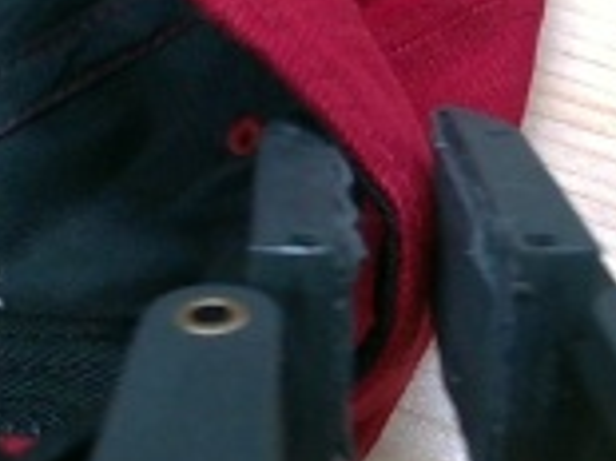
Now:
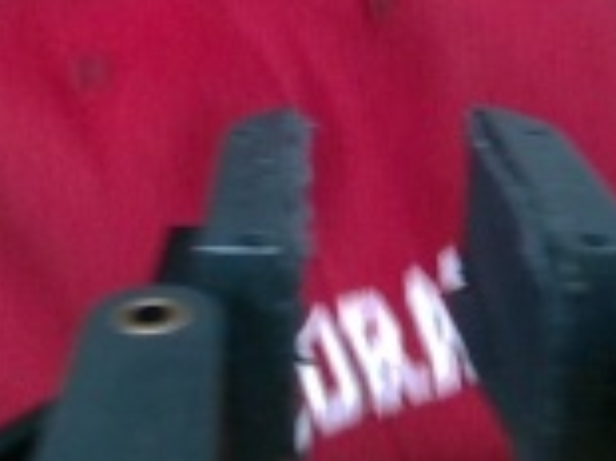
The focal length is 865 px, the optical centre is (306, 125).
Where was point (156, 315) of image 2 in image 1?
on the gripper
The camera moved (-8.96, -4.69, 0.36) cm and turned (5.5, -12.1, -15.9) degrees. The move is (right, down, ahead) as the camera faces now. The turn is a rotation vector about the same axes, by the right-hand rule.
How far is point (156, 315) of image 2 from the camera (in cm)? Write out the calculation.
Same point in image 1: it moves with the camera, so can't triangulate
Depth ≈ 6.9 cm
